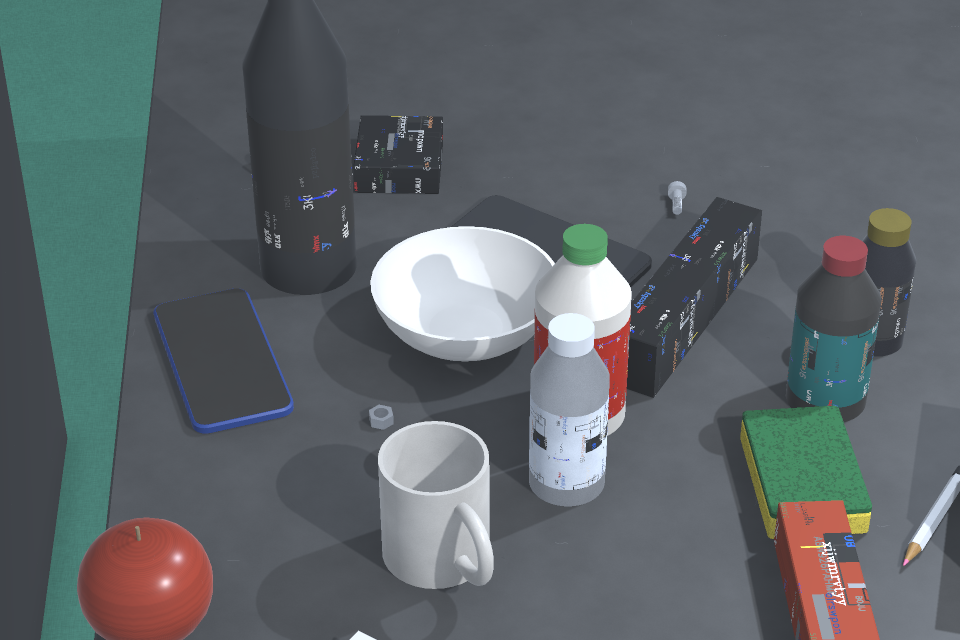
**Next, the distance between the sponge seen at [803, 462] and the nut seen at [382, 413].**
About 0.30m

**depth from camera for the nut seen at [382, 413]**
About 1.45m

**For my depth test, please say which of the bottle seen at [568, 415] and the point at [446, 41] is the farther object.**
The point at [446, 41]

**Tell me the distance between the camera and the sponge seen at [803, 462].**
About 1.38m

**What's the straight distance from the point at [533, 416] over to the point at [446, 41]?**
About 0.61m

**Verify: the point at [144, 550] has smaller depth from the camera than the point at [728, 257]. Write 1 for yes and 0 for no.**
1

